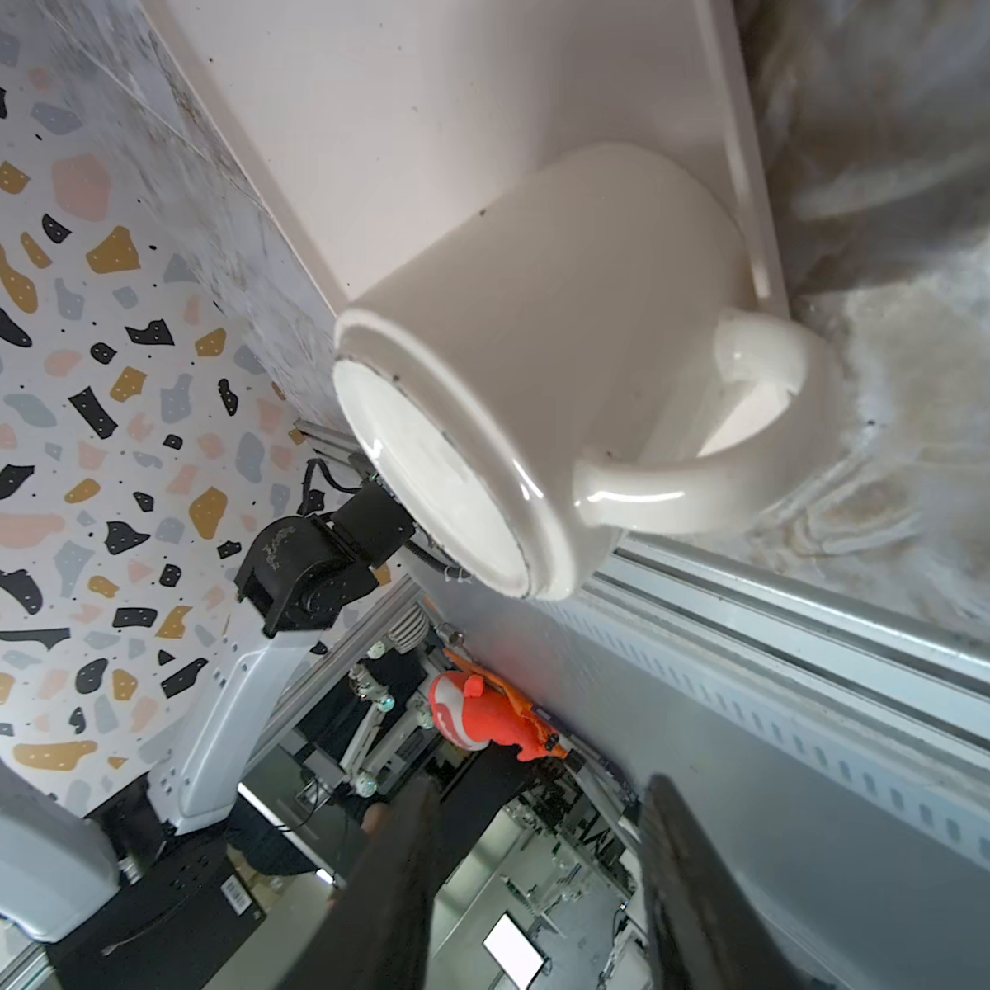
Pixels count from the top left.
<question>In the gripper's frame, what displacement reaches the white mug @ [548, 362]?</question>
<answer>right by 0.003 m, then up by 0.060 m, then forward by 0.042 m</answer>
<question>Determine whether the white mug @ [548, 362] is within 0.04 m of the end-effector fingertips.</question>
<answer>no</answer>
